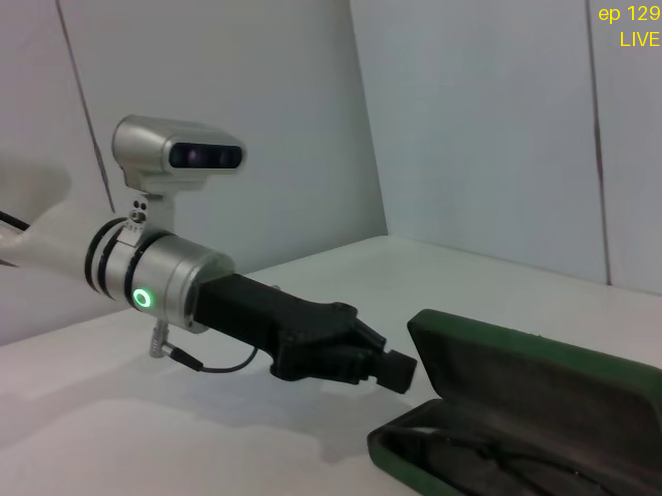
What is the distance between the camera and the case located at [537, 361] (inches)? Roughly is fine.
~13 inches.
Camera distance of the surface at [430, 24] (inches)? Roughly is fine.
~27 inches.
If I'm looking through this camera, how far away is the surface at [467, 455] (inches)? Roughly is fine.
~14 inches.
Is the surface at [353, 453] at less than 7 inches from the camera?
No.
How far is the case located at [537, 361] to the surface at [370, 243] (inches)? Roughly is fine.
~23 inches.
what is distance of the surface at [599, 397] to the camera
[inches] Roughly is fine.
~12 inches.
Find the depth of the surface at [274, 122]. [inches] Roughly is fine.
~33 inches.
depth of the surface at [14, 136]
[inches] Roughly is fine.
~27 inches.
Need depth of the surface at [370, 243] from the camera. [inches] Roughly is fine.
~36 inches.
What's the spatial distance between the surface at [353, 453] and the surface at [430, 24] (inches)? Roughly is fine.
~19 inches.
